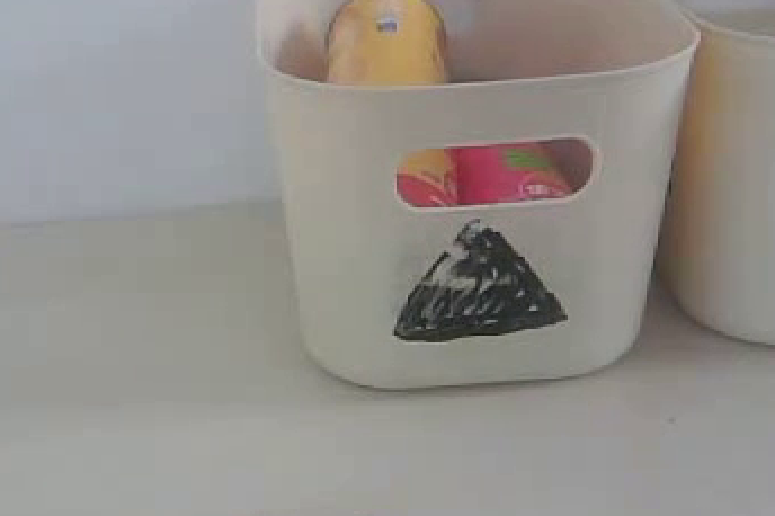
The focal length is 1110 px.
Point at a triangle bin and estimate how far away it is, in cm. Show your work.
Location: (359, 289)
Edges: (279, 176), (673, 148)
Apparent size = sqrt((673 - 279)^2 + (176 - 148)^2) = 395 px
True size: about 16.1 cm
Depth = focal length * true size / apparent size = 1110 * 16.1 / 395 = 45.2 cm
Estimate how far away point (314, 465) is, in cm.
46.6
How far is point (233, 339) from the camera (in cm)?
55.9
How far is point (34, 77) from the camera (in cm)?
65.8
